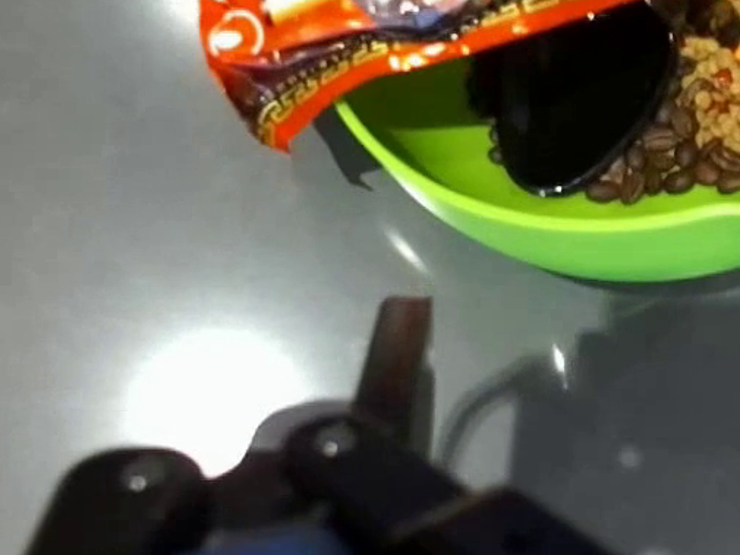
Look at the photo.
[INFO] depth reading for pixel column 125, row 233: 0.377 m
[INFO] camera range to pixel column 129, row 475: 0.109 m
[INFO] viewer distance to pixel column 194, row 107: 0.380 m
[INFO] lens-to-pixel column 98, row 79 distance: 0.384 m
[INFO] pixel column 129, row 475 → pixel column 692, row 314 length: 0.284 m
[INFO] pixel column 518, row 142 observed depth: 0.349 m
